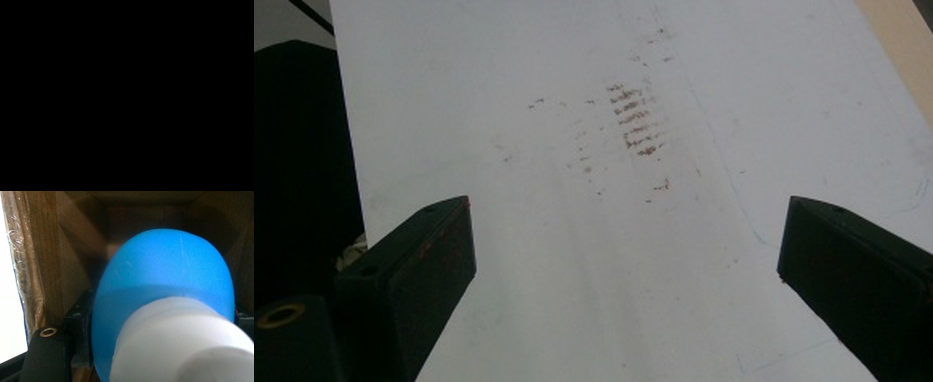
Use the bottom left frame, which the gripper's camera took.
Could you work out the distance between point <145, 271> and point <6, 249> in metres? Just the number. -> 0.25
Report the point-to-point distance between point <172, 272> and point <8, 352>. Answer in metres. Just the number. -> 0.33
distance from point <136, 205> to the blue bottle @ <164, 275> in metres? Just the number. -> 0.15
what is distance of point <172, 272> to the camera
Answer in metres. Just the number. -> 0.08
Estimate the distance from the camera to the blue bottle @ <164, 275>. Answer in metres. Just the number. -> 0.08
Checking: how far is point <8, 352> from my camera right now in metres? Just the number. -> 0.29
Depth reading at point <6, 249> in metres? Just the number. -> 0.24
